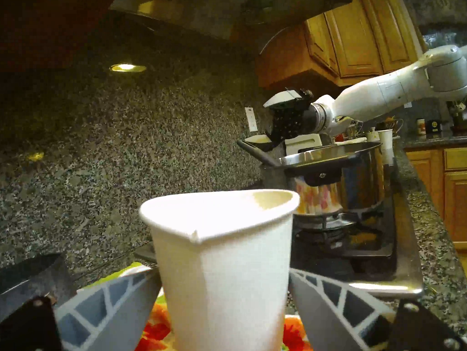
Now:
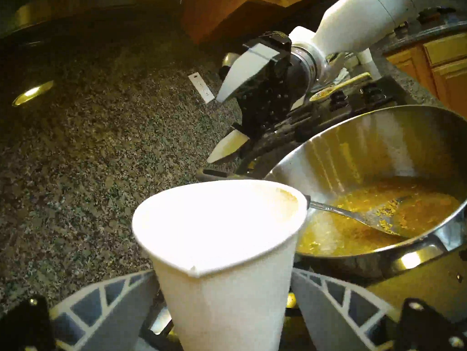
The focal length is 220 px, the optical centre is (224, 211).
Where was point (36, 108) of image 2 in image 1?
[146, 76]
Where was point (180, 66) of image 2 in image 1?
[242, 98]
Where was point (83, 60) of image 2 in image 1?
[184, 63]
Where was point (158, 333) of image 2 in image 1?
hidden
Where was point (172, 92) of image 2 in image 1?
[230, 112]
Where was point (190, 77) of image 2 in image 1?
[246, 108]
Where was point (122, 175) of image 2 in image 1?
[178, 146]
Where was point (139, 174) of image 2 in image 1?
[188, 151]
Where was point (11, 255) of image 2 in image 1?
[92, 149]
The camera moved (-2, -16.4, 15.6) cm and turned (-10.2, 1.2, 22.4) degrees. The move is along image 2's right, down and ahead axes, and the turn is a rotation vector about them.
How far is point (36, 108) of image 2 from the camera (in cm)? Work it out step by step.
Same point in image 1: (146, 76)
Lens distortion: too large to triangulate
Depth by eye ≈ 35.5 cm
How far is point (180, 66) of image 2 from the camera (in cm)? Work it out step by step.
Same point in image 1: (242, 98)
Lens distortion: too large to triangulate
Depth by eye ≈ 70.2 cm
